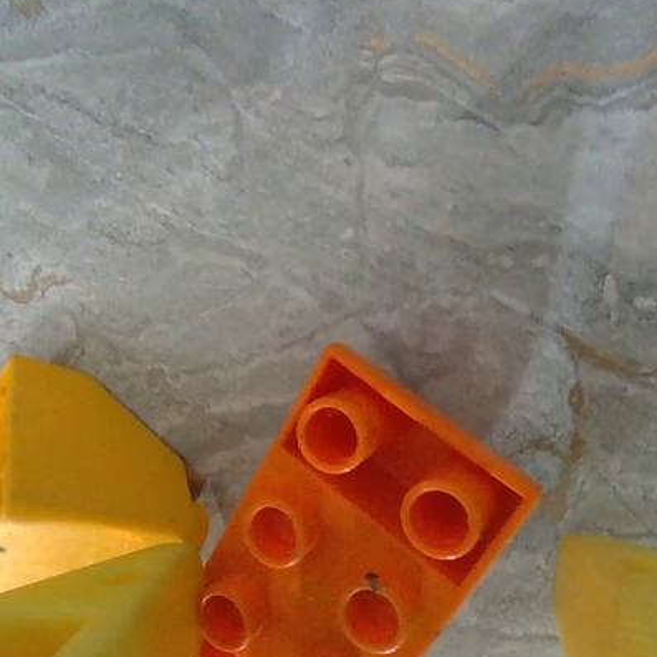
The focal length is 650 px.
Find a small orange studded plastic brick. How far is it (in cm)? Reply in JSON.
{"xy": [376, 513], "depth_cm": 8.7}
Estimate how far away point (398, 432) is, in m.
0.09
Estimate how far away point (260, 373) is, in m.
0.10
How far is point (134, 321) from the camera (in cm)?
10.7
